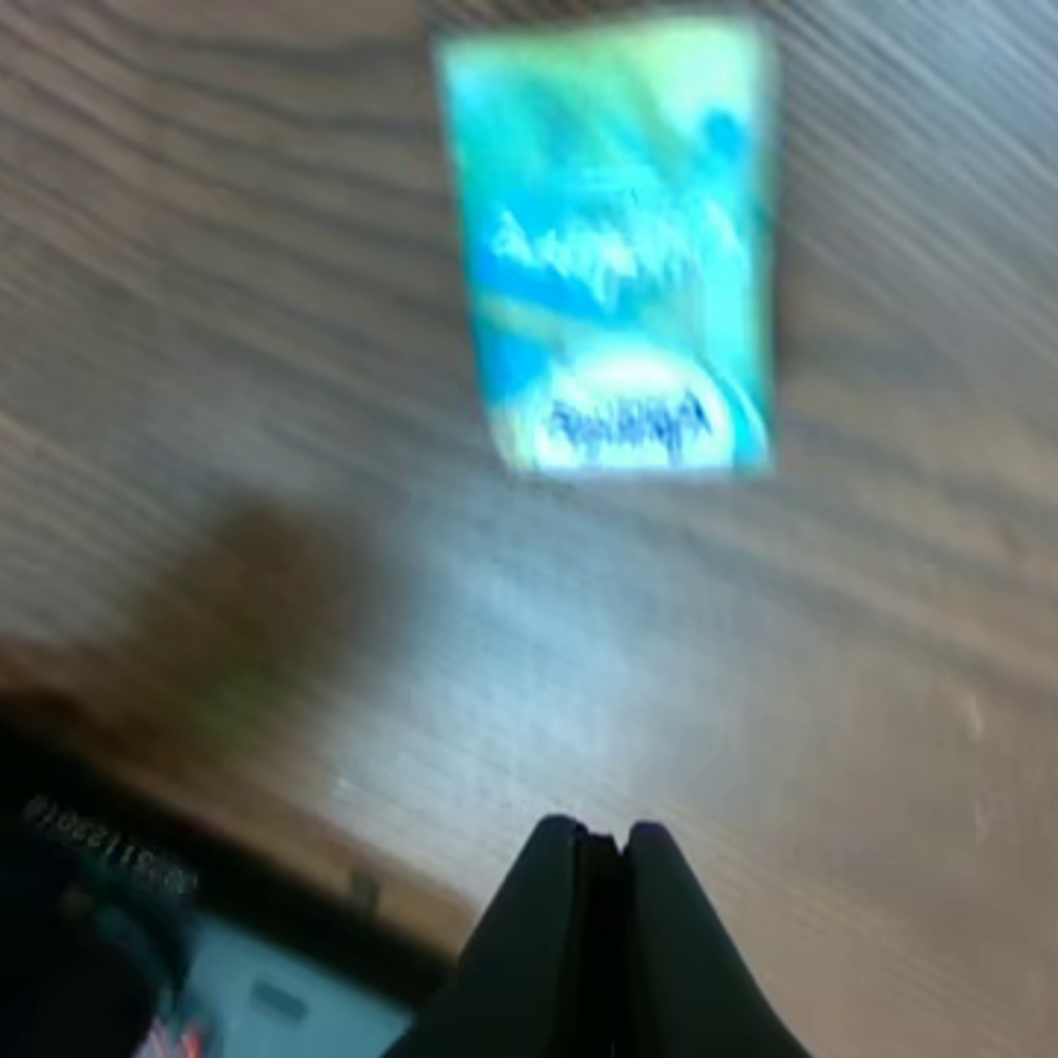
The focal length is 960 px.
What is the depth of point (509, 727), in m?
0.237
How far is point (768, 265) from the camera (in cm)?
18.6
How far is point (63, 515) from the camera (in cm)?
22.4
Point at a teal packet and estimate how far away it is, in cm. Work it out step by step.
Position in the image: (609, 113)
Opposite edges: (465, 243), (768, 243)
Size in the image = 768 − 465 = 303 px
Real size ≈ 5.2 cm
Distance = focal length × real size / size in the image = 960 × 5.2 / 303 = 16.5 cm
